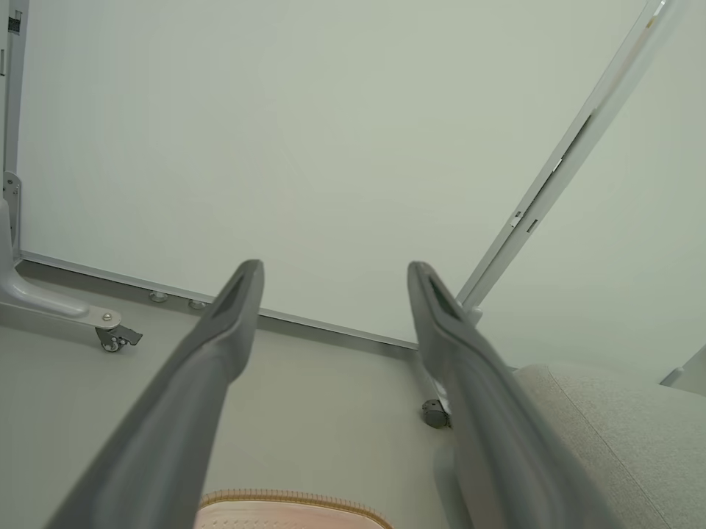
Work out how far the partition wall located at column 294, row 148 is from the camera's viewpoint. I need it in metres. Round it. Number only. 0.65
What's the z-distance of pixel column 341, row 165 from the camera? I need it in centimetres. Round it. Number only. 68
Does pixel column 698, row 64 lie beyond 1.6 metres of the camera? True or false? false
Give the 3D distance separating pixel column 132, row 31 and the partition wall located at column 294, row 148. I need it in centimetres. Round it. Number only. 31
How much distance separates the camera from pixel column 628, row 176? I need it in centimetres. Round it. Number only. 82
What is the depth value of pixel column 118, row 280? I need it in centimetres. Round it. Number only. 71
